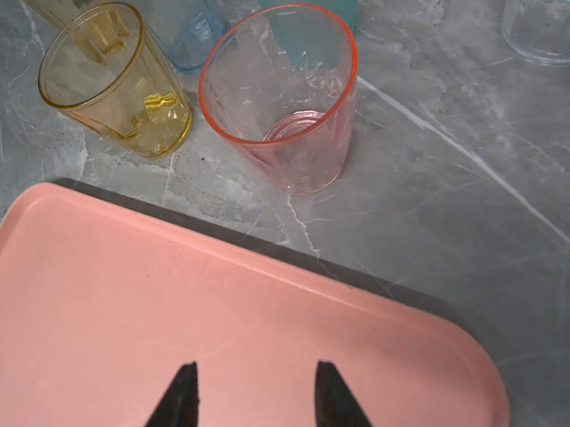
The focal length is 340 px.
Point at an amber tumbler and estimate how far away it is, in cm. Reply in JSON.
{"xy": [99, 65], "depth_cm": 27.3}
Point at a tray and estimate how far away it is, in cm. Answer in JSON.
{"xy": [103, 295], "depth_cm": 26.0}
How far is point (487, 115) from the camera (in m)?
0.225
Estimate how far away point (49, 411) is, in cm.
23.9
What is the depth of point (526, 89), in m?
0.223
